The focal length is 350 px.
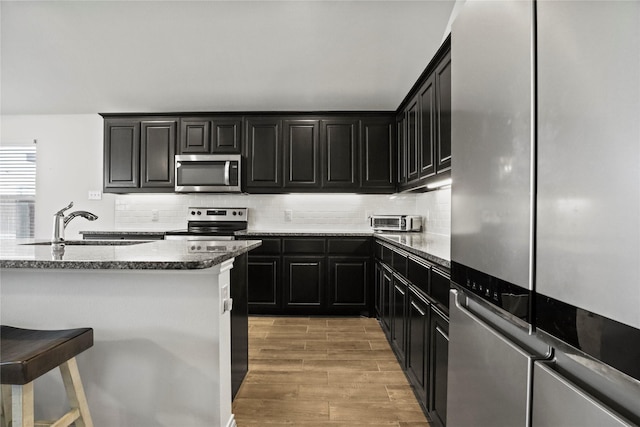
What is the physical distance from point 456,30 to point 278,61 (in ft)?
8.59

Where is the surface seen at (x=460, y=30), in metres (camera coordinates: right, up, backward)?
(0.50, 0.66, -1.26)

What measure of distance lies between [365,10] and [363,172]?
174 cm

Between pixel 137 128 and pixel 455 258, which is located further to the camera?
pixel 137 128

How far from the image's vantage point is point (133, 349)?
160 centimetres

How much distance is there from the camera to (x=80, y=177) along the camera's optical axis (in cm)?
465

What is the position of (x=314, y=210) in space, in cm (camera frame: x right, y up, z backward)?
(-7, 4, -457)

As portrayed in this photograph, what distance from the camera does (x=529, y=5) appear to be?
808 millimetres

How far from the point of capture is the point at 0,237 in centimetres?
466

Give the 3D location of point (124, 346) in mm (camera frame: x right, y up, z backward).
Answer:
(-886, -603, -1595)

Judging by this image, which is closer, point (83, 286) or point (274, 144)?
point (83, 286)

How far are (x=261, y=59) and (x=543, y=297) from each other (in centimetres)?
352

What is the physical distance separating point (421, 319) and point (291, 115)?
3.02 metres

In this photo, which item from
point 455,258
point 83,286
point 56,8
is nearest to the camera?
point 455,258

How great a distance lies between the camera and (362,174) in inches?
167

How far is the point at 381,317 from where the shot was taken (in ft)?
11.4

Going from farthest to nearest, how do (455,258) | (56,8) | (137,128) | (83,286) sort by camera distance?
(137,128) > (56,8) > (83,286) > (455,258)

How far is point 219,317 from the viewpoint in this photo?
1596 mm

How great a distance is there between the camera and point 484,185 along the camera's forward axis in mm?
1032

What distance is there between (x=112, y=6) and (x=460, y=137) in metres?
3.39

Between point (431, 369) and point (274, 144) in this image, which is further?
point (274, 144)

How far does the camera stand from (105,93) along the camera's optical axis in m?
4.21

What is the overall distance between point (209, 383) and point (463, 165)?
1421 mm
